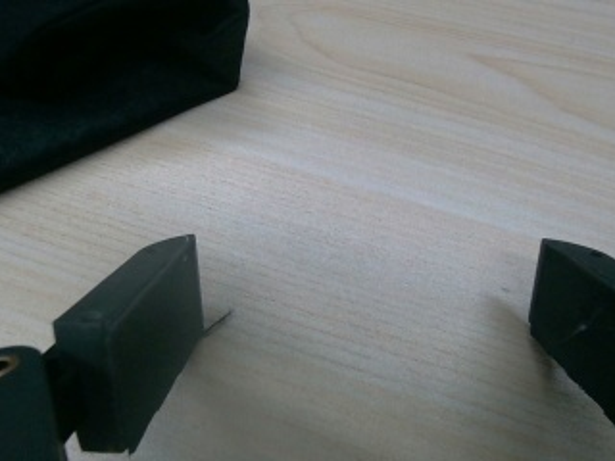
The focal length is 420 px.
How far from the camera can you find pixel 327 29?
16.1 cm

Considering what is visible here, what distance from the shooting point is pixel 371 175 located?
0.128 metres

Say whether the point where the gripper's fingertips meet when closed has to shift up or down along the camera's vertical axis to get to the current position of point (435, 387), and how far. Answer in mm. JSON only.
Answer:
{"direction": "down", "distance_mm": 31}

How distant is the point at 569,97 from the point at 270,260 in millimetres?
117

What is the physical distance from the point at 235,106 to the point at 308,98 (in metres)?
0.025

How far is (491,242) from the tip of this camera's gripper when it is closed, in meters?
0.037

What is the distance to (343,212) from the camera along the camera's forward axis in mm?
123

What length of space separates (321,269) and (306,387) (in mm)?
31

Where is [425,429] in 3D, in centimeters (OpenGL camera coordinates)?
(2.7, -4.6, -9.5)

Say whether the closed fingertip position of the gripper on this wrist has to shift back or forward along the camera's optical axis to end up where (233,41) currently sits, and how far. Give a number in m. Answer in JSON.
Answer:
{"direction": "forward", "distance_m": 0.035}

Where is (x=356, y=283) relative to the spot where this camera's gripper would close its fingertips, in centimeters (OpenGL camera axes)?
(-0.2, -0.8, 0.0)

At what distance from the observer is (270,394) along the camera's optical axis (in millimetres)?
100

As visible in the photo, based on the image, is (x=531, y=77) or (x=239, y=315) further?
(x=531, y=77)

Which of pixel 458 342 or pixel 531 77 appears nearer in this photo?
pixel 458 342

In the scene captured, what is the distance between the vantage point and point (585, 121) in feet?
0.438

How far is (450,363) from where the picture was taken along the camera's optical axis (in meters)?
0.101

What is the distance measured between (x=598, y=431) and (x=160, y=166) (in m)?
0.137

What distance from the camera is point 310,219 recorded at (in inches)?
4.79

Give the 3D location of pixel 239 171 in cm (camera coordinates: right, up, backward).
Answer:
(-2.1, 1.9, -13.3)

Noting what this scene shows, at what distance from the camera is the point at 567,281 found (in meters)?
0.077

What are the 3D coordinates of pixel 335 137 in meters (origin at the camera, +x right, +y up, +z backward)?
(0.009, 0.031, -0.137)

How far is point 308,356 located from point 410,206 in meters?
0.052

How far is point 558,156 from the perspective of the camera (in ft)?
0.421

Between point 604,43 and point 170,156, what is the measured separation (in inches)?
6.46

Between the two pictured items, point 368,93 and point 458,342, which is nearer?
point 458,342
